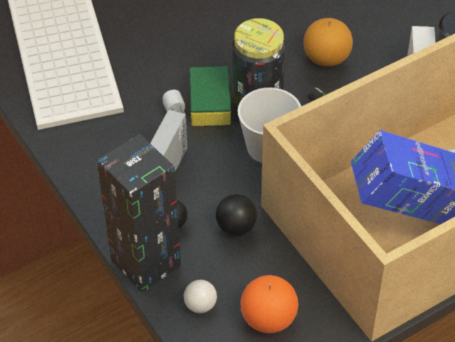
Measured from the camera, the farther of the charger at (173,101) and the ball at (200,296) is the charger.
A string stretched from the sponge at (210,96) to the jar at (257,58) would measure 0.12 m.
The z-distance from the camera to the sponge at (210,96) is 1.72 m.
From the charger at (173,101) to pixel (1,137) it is 0.75 m.
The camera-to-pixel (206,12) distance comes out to 1.88 m.
